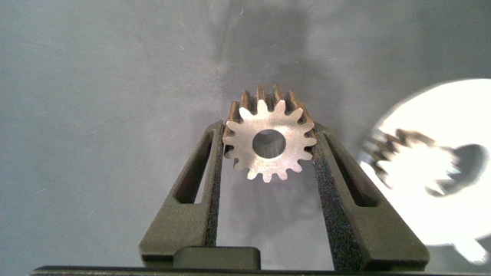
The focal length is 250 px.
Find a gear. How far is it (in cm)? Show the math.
Pixel: (256, 123)
Edges: (227, 121), (311, 146)
Size in pixels = √((311 − 227)² + (146 − 121)²) = 88 px
True size ≈ 3.8 cm
Depth = focal length × true size ÷ size in pixels = 250 × 3.8 ÷ 88 = 10.8 cm
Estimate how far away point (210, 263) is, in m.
0.06
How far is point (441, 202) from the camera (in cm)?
19.7
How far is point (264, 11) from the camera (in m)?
0.15
